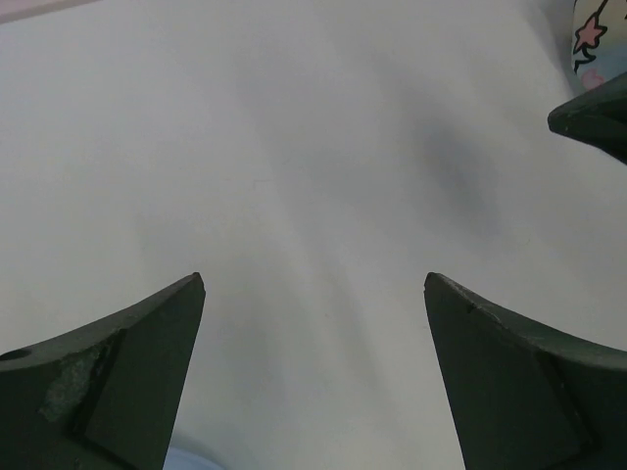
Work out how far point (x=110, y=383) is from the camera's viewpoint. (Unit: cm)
8.4 cm
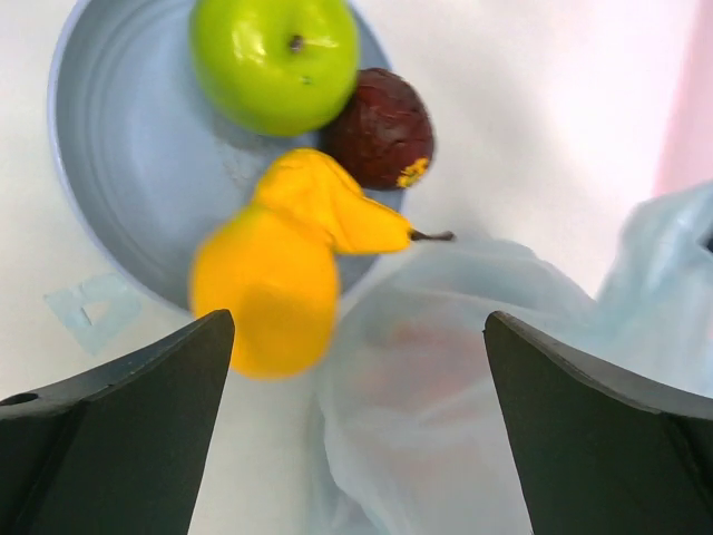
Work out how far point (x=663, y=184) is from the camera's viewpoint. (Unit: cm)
63.7 cm
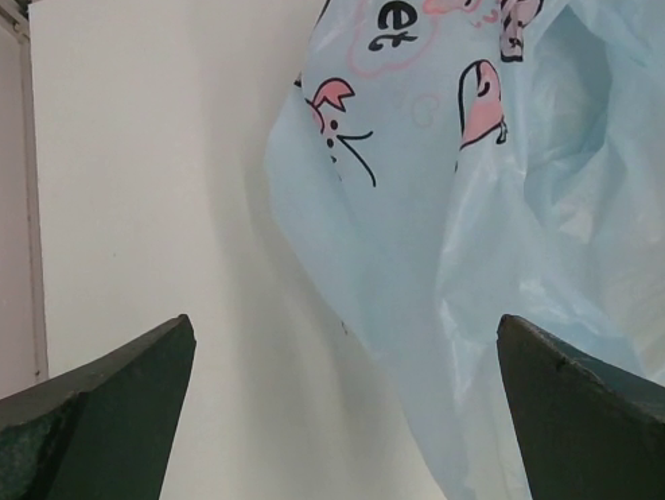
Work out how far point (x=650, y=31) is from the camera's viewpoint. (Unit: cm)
33.0 cm
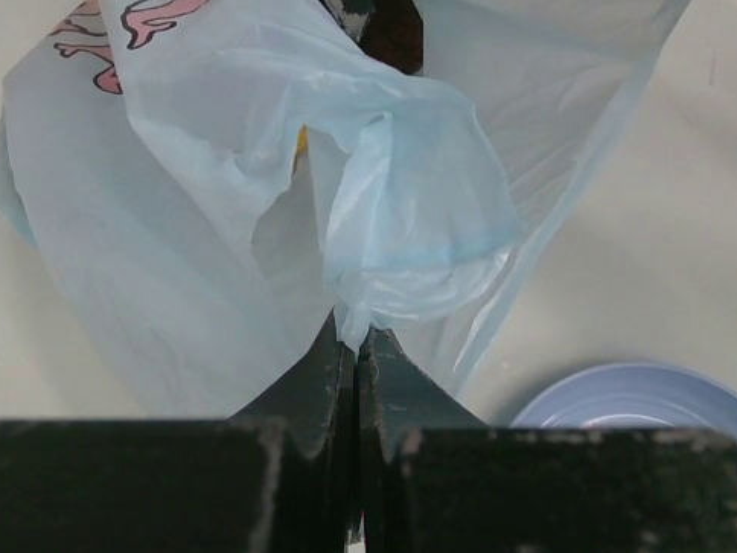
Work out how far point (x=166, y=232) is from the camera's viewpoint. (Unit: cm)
36.3 cm
